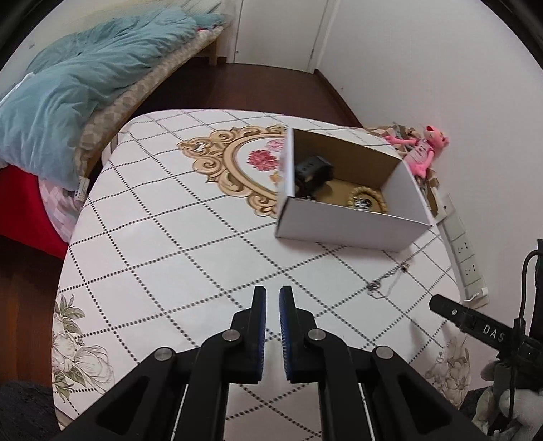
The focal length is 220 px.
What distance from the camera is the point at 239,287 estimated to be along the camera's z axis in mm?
206

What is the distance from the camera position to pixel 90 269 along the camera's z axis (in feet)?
0.583

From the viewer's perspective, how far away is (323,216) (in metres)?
0.205

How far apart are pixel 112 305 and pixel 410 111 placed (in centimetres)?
121.2

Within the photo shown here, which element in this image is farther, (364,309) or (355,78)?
(355,78)

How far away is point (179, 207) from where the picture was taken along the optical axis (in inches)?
9.64

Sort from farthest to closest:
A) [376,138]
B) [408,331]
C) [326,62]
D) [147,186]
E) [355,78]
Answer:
1. [326,62]
2. [355,78]
3. [376,138]
4. [147,186]
5. [408,331]

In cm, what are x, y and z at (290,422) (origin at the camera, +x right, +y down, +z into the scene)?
(1.8, 18.2, 13.5)

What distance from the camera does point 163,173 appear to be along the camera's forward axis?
270 mm

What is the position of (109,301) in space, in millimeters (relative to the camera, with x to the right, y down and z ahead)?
(-164, 79, 167)

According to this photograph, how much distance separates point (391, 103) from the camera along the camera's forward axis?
36.84 inches

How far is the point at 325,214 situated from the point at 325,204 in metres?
0.015

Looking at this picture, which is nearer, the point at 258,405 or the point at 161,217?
the point at 258,405

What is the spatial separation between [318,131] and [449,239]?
66.2 centimetres

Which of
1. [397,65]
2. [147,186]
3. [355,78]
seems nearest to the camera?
[147,186]

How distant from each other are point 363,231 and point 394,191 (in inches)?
4.63

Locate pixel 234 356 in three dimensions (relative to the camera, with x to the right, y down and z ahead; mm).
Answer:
(-12, 44, 61)

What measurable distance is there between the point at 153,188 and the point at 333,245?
0.237 meters

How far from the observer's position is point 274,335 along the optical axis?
0.185 meters

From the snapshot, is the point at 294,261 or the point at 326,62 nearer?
the point at 294,261

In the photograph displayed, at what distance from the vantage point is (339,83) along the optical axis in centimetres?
152.7

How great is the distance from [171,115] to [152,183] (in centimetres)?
18.5

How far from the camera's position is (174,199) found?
25.0cm
